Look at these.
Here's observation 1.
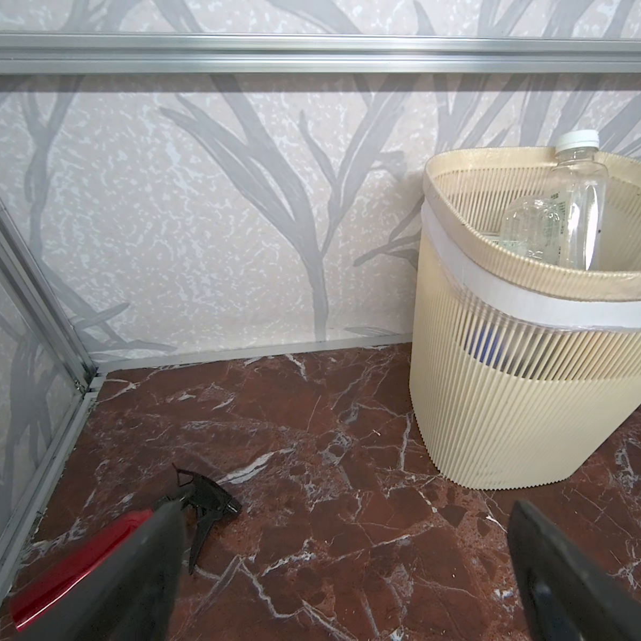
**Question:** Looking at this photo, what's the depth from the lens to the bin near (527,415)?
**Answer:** About 322 mm

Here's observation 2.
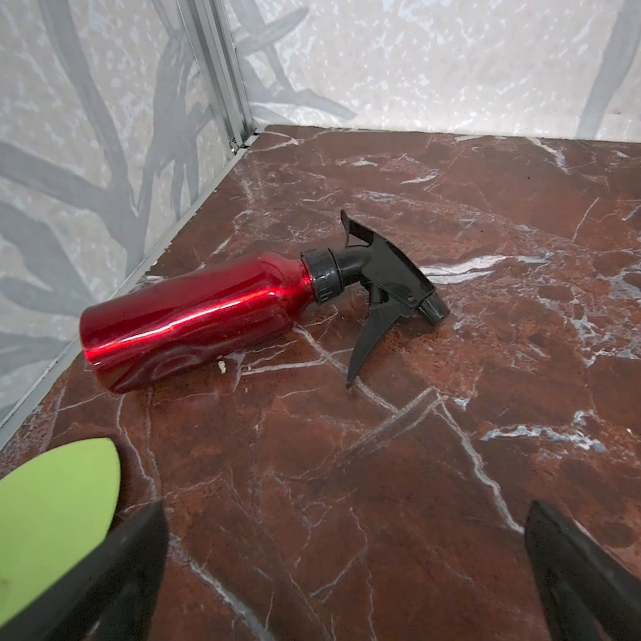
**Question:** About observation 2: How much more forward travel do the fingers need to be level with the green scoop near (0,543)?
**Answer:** About 41 mm

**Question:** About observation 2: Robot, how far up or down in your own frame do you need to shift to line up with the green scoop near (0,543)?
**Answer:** Down by 67 mm

